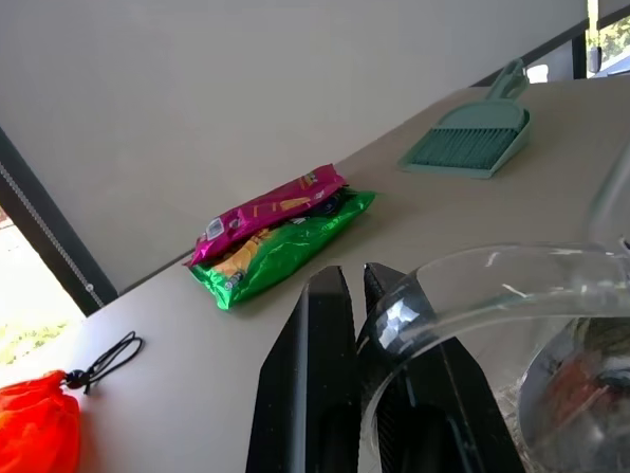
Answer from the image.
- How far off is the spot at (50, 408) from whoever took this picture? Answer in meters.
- Estimated at 0.290 m.
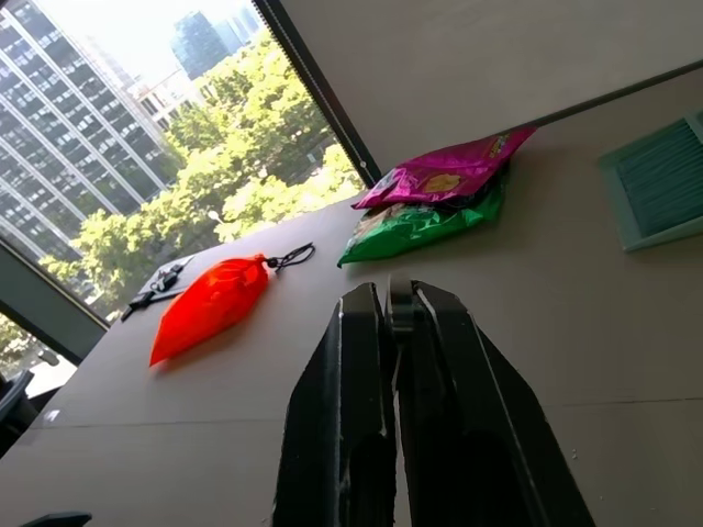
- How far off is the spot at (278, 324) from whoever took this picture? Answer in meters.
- Estimated at 0.536 m.
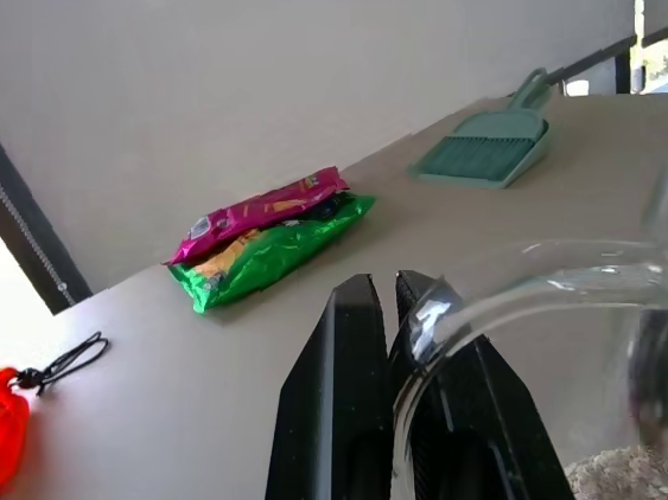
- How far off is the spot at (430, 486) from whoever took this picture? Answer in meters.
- Estimated at 0.065 m.
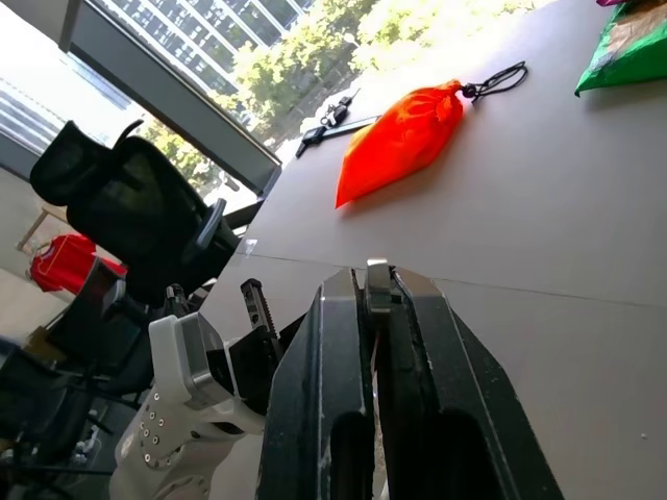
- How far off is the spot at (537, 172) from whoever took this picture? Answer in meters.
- Estimated at 0.378 m.
